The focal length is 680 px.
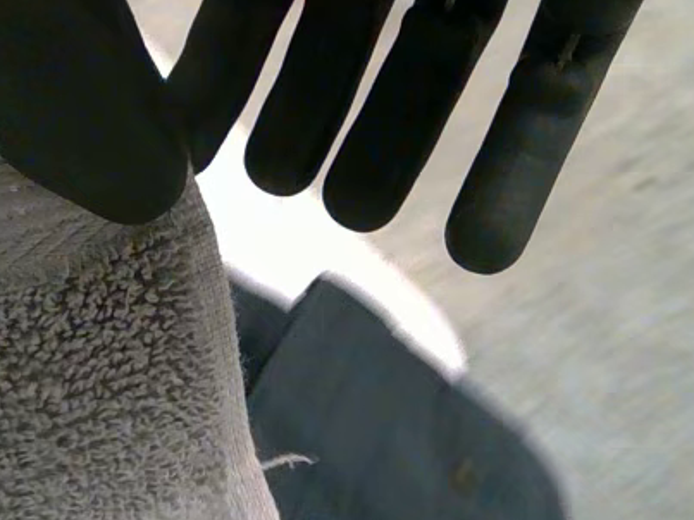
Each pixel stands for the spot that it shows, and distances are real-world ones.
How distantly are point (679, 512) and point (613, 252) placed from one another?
30.6cm

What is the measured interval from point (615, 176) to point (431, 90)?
49.0 cm

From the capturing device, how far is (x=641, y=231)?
60.4 cm

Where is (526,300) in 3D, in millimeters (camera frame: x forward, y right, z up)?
(646, 163, -37)

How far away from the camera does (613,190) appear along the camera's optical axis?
0.590m

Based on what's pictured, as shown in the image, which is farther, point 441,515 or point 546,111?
point 441,515

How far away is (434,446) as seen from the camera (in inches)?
13.36

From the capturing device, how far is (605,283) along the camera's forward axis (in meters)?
0.629

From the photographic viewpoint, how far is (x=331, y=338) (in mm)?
333

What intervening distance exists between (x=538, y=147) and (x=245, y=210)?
0.395m

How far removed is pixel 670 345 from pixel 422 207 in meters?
0.260

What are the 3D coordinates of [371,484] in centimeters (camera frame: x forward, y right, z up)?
(27.7, 0.9, -9.0)

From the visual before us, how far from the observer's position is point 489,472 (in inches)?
14.11

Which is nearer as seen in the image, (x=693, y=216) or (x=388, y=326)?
(x=388, y=326)

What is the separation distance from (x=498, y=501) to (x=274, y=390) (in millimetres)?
134

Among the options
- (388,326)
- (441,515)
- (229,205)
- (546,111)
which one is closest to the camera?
(546,111)

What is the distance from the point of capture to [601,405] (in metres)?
0.686

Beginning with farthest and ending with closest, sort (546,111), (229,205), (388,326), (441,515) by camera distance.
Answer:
(229,205) → (388,326) → (441,515) → (546,111)

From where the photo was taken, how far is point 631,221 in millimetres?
600

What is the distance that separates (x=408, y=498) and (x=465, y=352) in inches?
15.89

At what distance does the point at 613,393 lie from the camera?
2.226ft

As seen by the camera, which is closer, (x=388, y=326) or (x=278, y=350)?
(x=278, y=350)

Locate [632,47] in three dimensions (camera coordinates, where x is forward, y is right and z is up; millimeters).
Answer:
(538, 217, 163)
